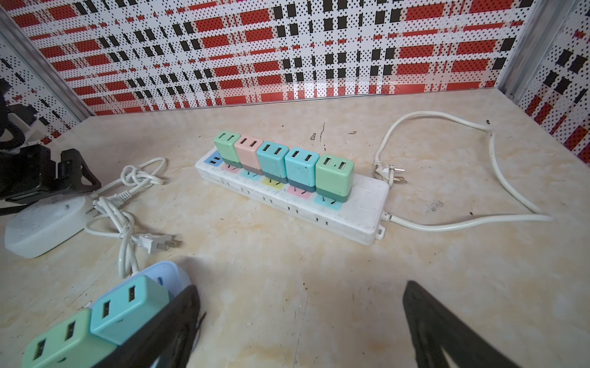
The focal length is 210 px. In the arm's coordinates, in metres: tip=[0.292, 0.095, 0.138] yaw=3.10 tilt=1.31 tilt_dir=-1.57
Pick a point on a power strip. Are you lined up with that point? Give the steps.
Power strip: pixel (367, 207)
Spot straight below the gripper: (317, 360)
Gap right in the picture ≈ 0.069 m
Gap up in the picture ≈ 0.126 m
Picture right, in the arm's axes = (cos(yaw), sin(yaw)) = (cos(3.10), sin(3.10)) = (-0.999, 0.042)
Picture up, in the arm's axes = (-sin(yaw), cos(yaw)) = (-0.042, -0.999)
Move = gap right × picture right + gap up × picture up = 0.069 × (-0.999, 0.042) + 0.126 × (-0.042, -0.999) = (-0.074, -0.123) m
New position = tip + move = (0.292, 0.095) + (-0.074, -0.123) = (0.218, -0.028) m
Length of the move = √((-0.074)² + (-0.123)²) = 0.144 m
Lined up (within 0.02 m)? 0.144 ≥ 0.02, so no
